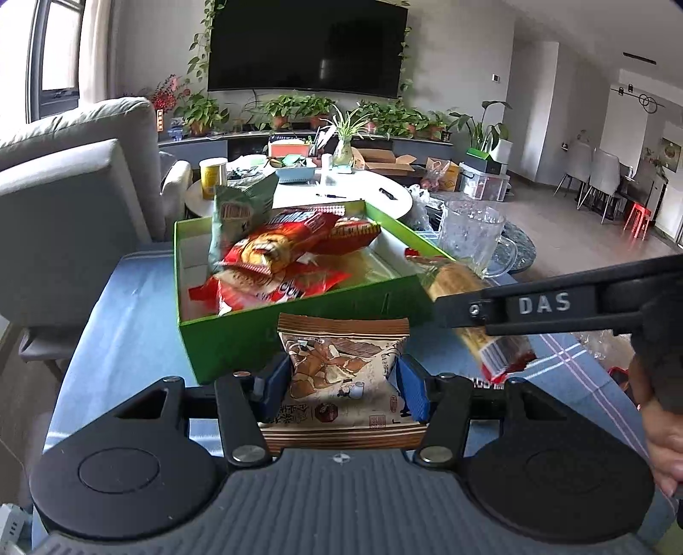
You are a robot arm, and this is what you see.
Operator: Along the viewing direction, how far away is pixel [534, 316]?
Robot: Approx. 0.098 meters.
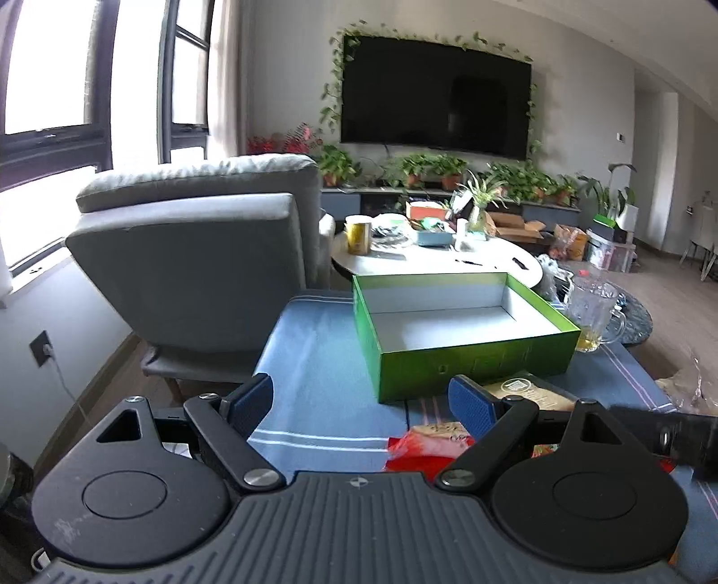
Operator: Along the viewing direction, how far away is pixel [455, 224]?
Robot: Approx. 1.401 meters.
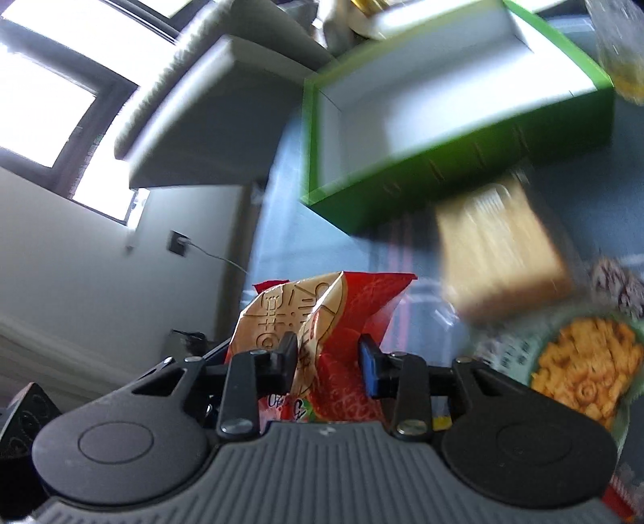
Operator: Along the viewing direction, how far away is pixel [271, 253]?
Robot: Approx. 0.369 meters.
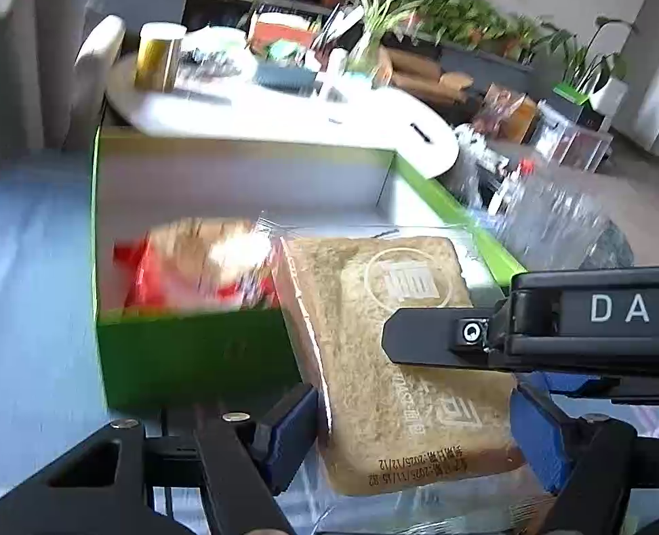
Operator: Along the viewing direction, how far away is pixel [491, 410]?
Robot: Approx. 0.137 meters.
